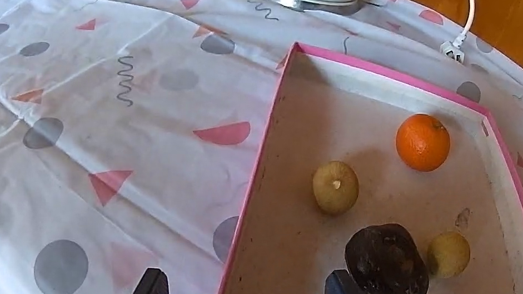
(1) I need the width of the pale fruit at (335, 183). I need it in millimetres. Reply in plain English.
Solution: The pale fruit at (335, 183) has a width of 26 mm.
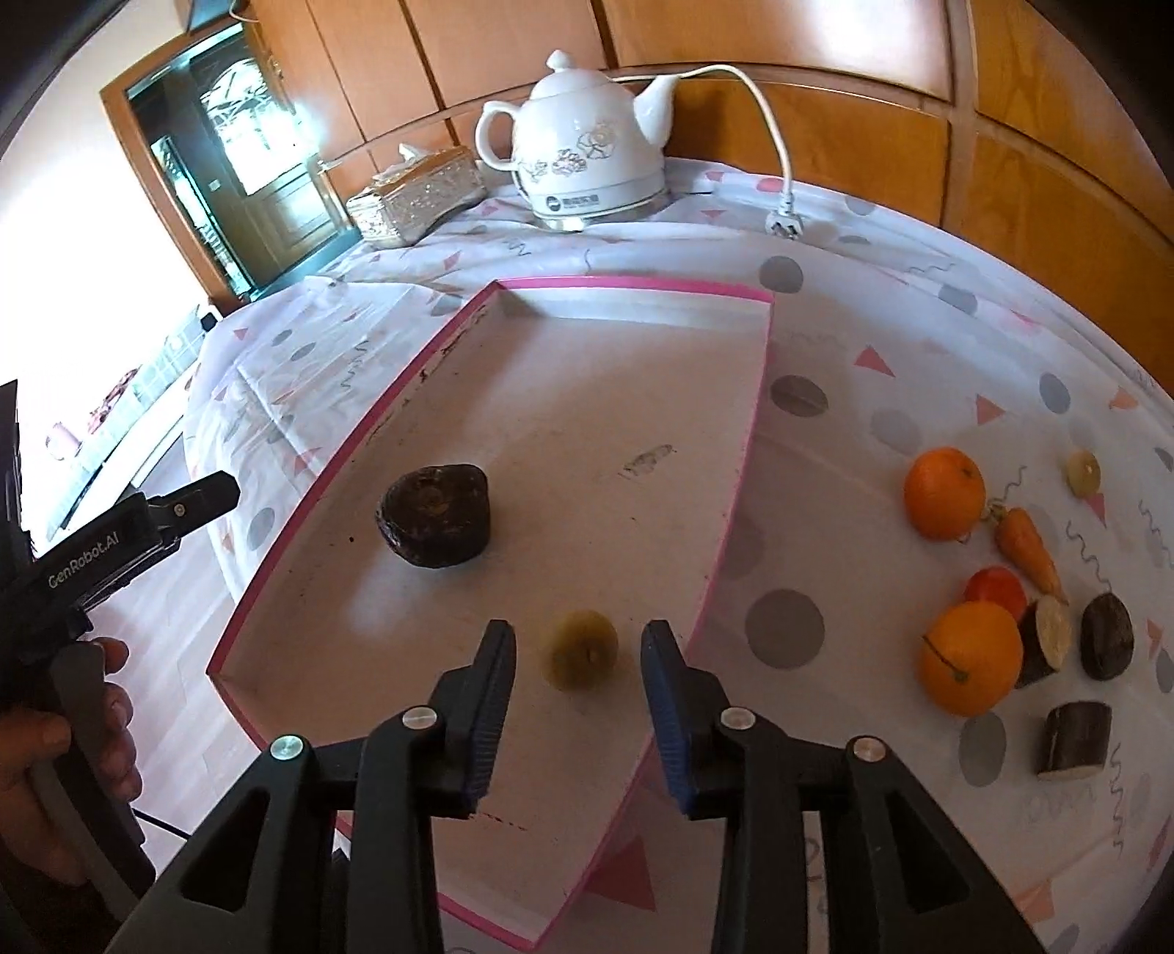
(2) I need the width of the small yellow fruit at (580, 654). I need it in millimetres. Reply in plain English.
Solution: The small yellow fruit at (580, 654) has a width of 25 mm.
